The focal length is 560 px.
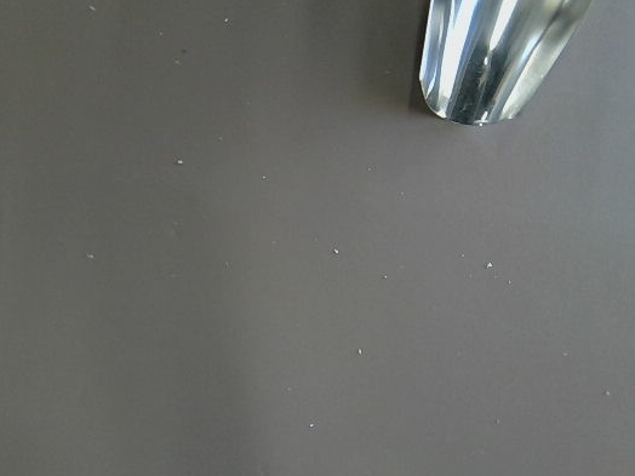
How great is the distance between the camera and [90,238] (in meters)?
0.365

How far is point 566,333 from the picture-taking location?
15.22 inches

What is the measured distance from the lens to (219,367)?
0.376 m

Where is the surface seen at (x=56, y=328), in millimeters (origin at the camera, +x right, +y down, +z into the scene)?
(-174, 60, 369)

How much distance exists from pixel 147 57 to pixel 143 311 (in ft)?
0.547

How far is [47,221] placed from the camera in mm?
363

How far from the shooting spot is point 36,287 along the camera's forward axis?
0.366 metres

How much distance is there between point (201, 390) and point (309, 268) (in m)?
0.110

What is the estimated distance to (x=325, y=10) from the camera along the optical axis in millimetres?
361

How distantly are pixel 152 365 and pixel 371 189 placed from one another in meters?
0.188

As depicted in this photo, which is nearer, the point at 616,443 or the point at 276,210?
the point at 276,210

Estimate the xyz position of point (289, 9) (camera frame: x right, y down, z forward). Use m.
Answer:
(-0.018, -0.148, 0.360)

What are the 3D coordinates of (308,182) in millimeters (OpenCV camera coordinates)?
(-6, -37, 370)

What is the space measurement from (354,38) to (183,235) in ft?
0.561

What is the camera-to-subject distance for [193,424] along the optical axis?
1.241ft

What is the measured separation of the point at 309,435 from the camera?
1.257ft

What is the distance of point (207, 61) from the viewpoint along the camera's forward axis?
360 mm

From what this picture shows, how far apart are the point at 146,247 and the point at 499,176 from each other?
0.239m

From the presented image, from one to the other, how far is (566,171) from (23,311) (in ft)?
1.222
